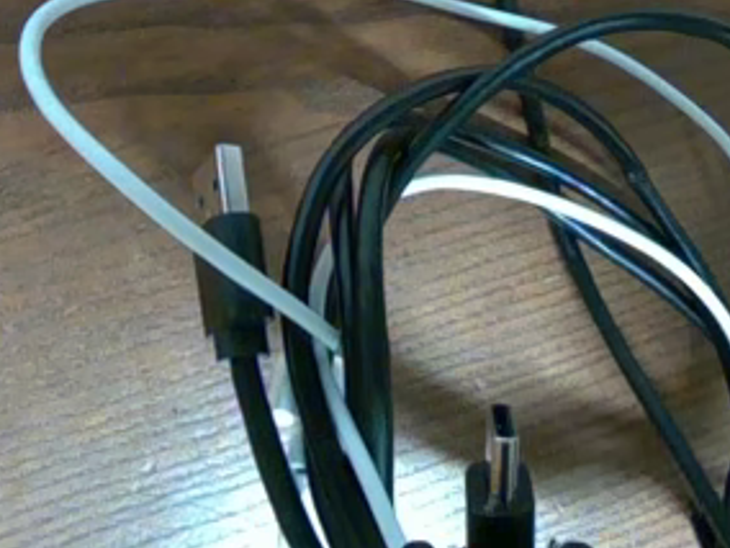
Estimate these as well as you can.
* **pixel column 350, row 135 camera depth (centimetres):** 19.3
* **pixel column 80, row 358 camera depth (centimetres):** 20.1
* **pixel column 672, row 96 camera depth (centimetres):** 21.4
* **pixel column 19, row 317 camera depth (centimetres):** 19.9
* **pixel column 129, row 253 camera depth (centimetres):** 20.1
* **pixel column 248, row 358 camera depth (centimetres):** 18.8
